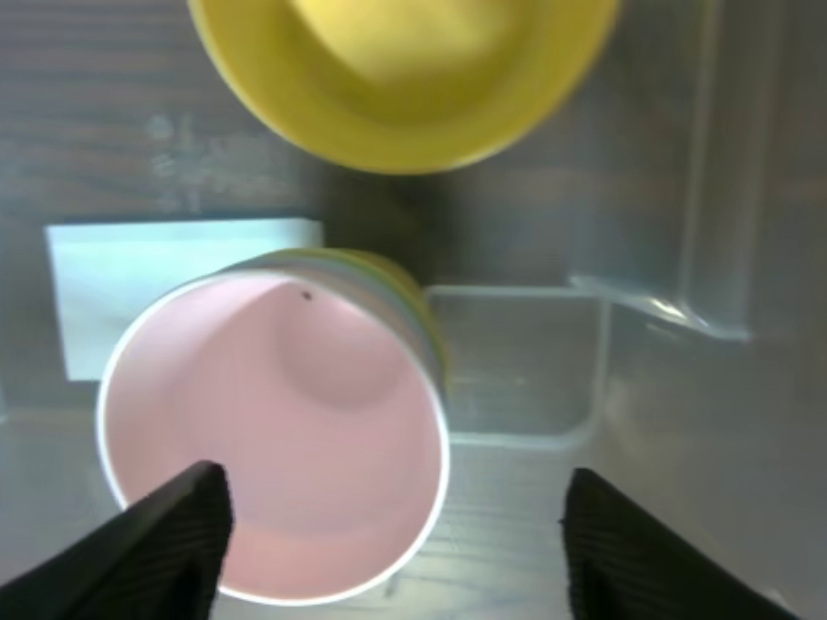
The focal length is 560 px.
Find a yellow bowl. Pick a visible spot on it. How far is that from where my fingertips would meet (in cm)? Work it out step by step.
Where the fingertips would meet: pixel (388, 513), depth ≈ 9.5 cm
Yellow bowl: pixel (404, 85), depth ≈ 20.0 cm
Ahead = object depth - fingertip depth = 20.0 - 9.5 = 10.5 cm
Right of the fingertips ≈ 0.5 cm
Down from the fingertips ≈ -11.5 cm
Distance = √(ahead² + right² + down²) = √(10.5² + 0.5² + (-11.5)²) = 15.6 cm
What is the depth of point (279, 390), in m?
0.198
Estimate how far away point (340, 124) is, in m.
0.183
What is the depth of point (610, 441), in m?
0.246
